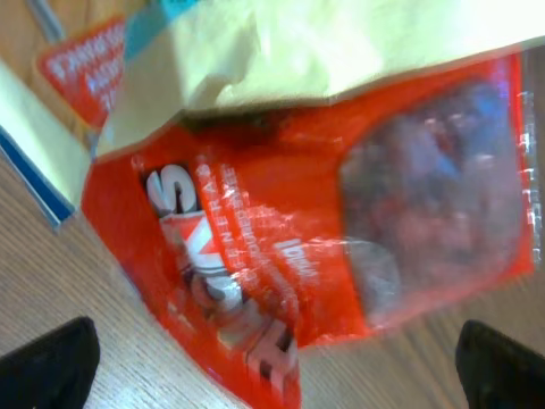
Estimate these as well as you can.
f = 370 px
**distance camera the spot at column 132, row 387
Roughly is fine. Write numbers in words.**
six inches

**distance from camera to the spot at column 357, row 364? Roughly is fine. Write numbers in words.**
seven inches

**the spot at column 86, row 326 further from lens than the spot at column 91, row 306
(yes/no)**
no

